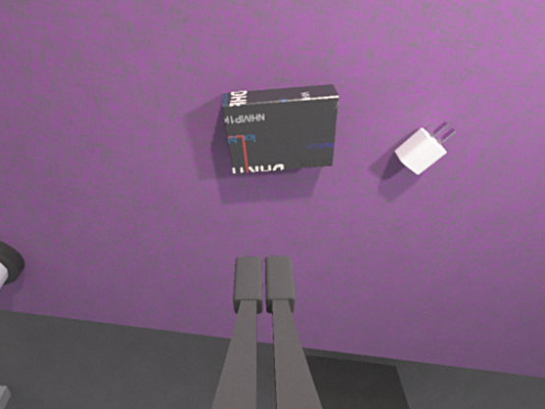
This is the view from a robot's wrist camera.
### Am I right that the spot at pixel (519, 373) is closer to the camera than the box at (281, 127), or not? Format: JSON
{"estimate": false}

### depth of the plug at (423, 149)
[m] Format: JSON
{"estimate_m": 0.327}

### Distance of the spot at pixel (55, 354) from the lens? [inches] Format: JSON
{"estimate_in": 81.6}

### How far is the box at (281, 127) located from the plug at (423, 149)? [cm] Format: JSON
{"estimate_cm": 14.4}

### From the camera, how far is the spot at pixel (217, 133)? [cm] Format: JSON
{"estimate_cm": 33.1}

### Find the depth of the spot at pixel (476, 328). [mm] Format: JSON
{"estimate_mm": 637}

